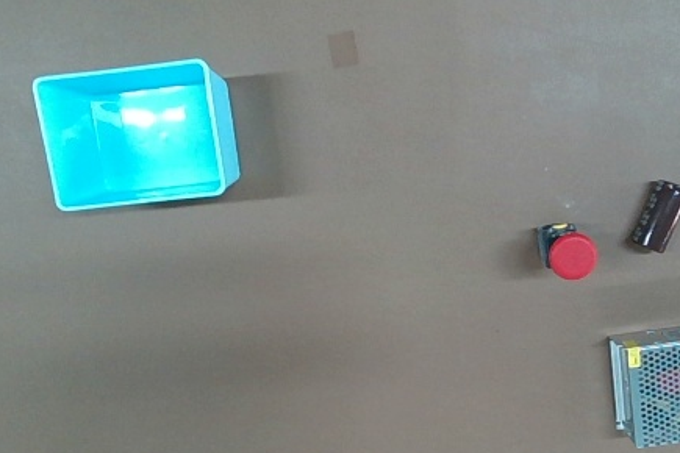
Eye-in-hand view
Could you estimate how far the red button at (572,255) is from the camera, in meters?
0.491 meters
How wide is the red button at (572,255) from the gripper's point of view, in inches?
1.5 inches
